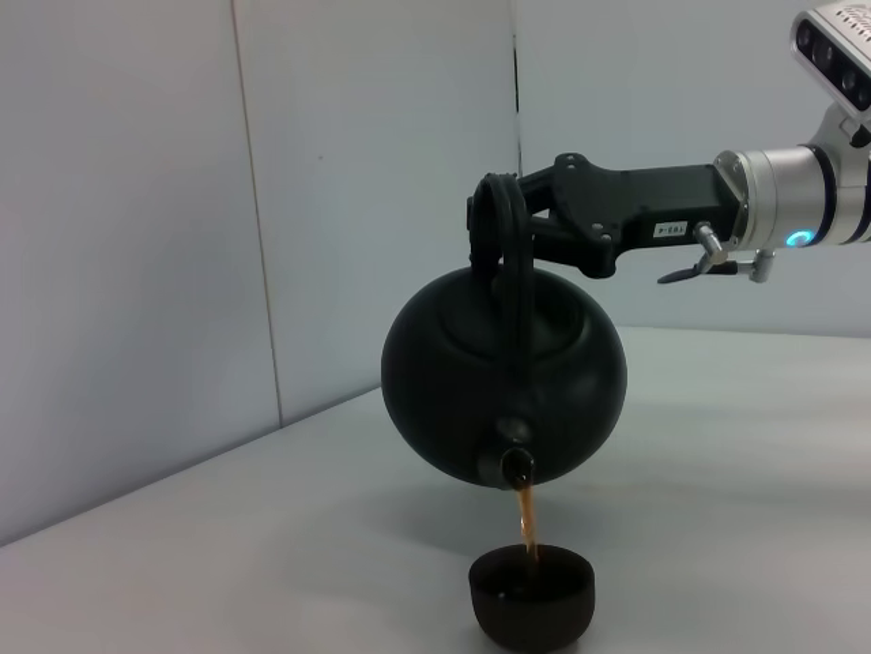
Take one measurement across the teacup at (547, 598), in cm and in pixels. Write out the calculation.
Actual size ≈ 4.9 cm
Opposite edges: (471, 598), (594, 598)
Apparent size = 594 - 471 = 123 px
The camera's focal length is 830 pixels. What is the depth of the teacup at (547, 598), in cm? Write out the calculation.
Depth = focal length * actual size / apparent size = 830 * 4.9 / 123 = 33.1 cm
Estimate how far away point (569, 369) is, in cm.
36.8
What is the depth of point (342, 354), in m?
0.73
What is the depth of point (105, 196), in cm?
53.6
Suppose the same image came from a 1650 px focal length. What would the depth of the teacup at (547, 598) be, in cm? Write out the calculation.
Depth = focal length * actual size / apparent size = 1650 * 4.9 / 123 = 65.7 cm
